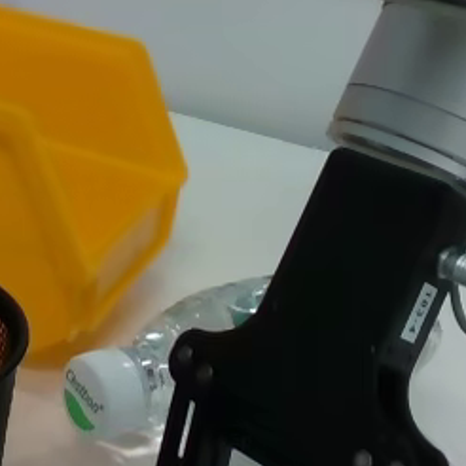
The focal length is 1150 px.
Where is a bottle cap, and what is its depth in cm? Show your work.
Pixel: (105, 385)
Edges: (93, 353), (116, 437)
Size in pixels = sqrt((116 - 93)^2 + (437 - 353)^2) = 87 px
Real size ≈ 3.1 cm
Depth = focal length * real size / size in pixels = 1150 * 3.1 / 87 = 41.0 cm
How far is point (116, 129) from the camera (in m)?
0.556
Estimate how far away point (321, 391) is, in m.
0.299
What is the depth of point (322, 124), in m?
0.845
